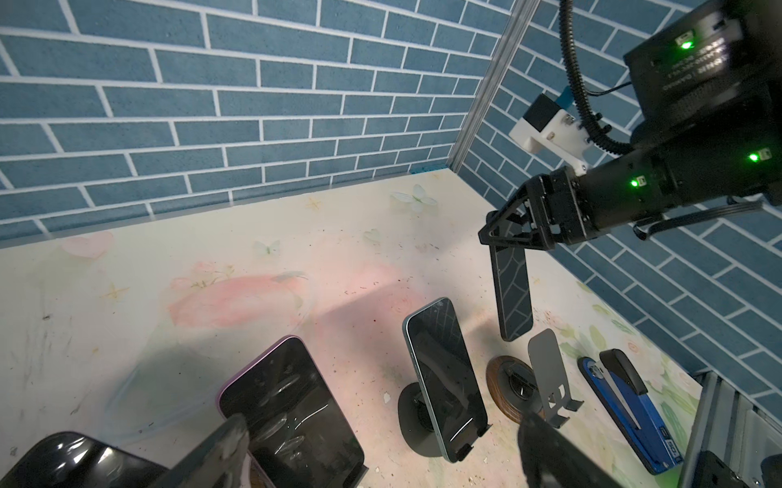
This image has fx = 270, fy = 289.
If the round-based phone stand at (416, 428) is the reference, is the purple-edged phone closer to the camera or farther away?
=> closer
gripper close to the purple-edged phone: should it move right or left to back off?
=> right
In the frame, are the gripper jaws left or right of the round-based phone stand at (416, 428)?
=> left
